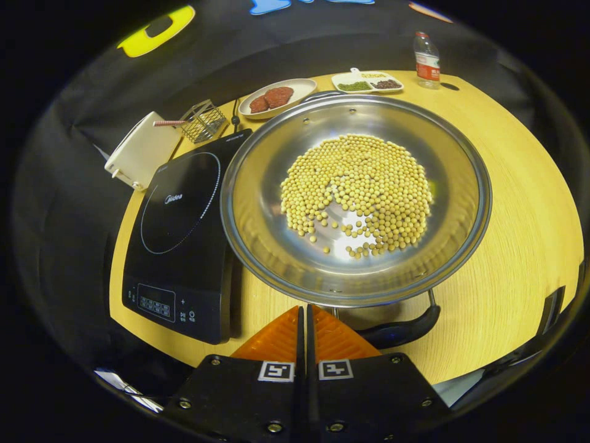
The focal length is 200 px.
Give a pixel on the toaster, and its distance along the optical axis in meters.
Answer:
(144, 151), 0.363 meters

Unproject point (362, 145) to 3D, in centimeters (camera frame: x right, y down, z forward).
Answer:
(9.0, -11.7, 23.8)

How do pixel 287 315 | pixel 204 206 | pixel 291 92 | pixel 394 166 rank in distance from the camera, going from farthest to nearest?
pixel 291 92, pixel 204 206, pixel 394 166, pixel 287 315

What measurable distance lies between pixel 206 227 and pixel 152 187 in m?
0.242

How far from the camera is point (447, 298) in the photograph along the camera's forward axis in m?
0.147

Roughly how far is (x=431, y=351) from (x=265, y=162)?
1.080 ft

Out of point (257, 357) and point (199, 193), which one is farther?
point (199, 193)

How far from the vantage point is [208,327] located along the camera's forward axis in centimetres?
18.0

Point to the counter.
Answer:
(522,203)

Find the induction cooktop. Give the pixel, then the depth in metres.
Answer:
[180,234], 0.250 metres

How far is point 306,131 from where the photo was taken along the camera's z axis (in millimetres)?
256

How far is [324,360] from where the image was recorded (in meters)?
0.073

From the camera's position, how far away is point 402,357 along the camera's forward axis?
0.188ft

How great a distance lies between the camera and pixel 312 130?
25.5cm

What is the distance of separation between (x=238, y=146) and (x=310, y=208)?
17.3cm

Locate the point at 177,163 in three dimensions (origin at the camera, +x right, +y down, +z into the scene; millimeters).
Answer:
(-245, -138, 342)

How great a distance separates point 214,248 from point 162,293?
12.1 cm

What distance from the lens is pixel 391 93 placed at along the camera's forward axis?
32.3 cm

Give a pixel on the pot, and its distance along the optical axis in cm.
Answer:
(356, 197), 21.4 cm

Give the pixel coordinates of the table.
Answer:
[522,246]

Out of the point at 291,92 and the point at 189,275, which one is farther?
the point at 291,92

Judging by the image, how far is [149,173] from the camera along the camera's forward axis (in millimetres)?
401
